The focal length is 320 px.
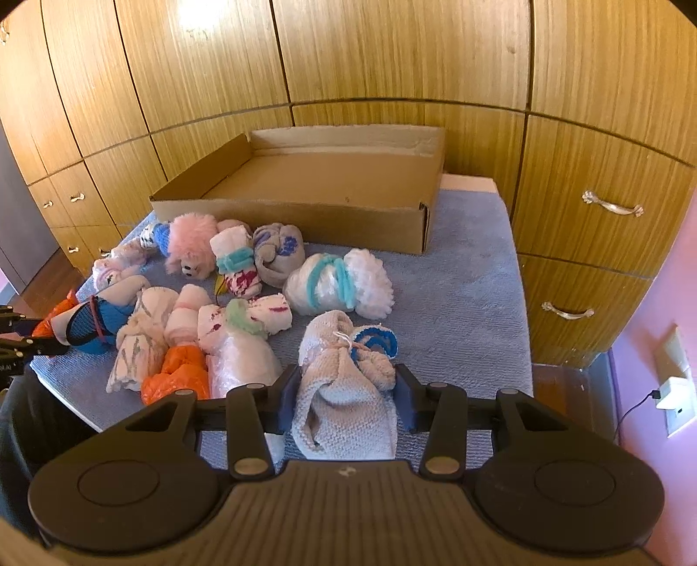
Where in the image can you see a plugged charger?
(673,392)

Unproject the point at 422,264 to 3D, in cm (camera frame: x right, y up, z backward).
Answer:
(5.8, 2.9, -24.5)

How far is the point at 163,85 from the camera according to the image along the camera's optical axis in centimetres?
39.0

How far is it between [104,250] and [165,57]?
730 mm

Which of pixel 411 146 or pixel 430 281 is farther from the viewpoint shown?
pixel 411 146

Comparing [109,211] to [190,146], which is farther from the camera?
[109,211]

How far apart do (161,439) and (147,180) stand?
69.2 cm

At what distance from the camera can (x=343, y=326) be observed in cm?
13.6

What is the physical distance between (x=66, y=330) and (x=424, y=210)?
278mm

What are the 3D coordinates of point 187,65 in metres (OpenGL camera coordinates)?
(-0.244, 0.363, -0.359)

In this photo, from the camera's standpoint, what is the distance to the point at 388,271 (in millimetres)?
242

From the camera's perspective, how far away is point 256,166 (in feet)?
1.373

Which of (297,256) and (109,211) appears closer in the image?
(297,256)

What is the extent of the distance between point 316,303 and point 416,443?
0.335 ft

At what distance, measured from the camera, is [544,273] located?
18.18 inches

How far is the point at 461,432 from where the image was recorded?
6.9 centimetres

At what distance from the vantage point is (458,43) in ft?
0.869

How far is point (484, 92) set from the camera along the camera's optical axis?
29.9 centimetres

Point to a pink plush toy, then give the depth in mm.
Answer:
(192, 248), 237 mm
